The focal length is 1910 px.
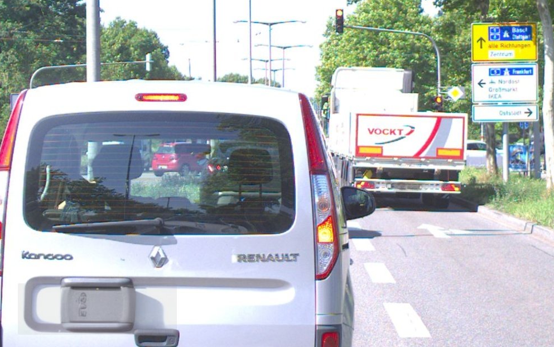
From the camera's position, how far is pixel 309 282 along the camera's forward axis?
808 centimetres

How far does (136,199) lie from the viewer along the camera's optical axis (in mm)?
10083

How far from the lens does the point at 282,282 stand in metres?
8.08

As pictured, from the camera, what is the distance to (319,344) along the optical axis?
26.4ft

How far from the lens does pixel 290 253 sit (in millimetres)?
8058

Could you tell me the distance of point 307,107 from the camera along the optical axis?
8195 mm

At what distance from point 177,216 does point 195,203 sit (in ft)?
0.60

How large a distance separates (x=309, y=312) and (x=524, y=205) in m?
30.8

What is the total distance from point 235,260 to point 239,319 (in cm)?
39

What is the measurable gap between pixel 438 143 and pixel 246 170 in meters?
33.0

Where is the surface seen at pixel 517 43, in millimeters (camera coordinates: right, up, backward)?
(7157, 3830, -56896)

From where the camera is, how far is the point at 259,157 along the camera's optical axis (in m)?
9.81

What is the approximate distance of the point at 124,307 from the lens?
26.8 feet

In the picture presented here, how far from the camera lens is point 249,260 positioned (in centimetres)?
805

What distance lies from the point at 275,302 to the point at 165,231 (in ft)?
1.80

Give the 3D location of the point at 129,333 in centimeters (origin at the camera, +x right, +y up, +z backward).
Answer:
(-62, -67, -804)

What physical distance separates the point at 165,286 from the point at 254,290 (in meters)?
0.38

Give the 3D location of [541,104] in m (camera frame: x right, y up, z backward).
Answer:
(7.87, 2.03, -56.88)
